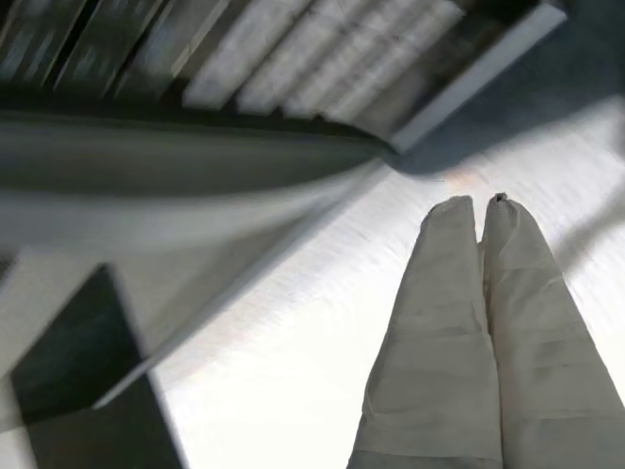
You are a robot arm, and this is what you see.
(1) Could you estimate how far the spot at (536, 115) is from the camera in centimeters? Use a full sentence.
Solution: Along the camera's viewing axis, the spot at (536, 115) is 26.4 cm out.
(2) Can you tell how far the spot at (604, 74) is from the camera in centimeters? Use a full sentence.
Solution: Along the camera's viewing axis, the spot at (604, 74) is 24.1 cm out.
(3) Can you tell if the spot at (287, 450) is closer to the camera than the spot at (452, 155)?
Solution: no
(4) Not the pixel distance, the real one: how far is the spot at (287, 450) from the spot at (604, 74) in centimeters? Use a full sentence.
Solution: Going straight from the spot at (287, 450) to the spot at (604, 74) covers 30.5 cm.
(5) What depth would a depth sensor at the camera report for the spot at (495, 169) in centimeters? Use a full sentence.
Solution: The image puts the spot at (495, 169) at a depth of 28.1 cm.
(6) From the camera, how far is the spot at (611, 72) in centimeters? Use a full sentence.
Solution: The camera depth at the spot at (611, 72) is 23.9 cm.
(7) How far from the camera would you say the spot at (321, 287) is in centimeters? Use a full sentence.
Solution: Relative to the camera, the spot at (321, 287) sits at a depth of 37.3 cm.
